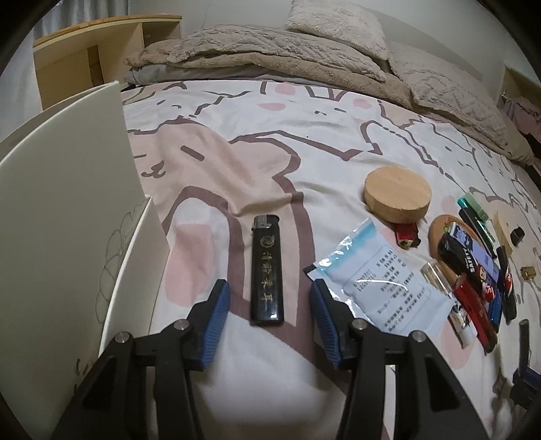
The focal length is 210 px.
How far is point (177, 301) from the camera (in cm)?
11.3
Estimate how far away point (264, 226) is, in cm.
14.5
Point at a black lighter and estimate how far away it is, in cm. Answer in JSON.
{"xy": [267, 293], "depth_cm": 11.5}
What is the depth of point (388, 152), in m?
0.23
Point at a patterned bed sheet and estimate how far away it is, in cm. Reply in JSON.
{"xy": [222, 153], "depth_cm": 20.2}
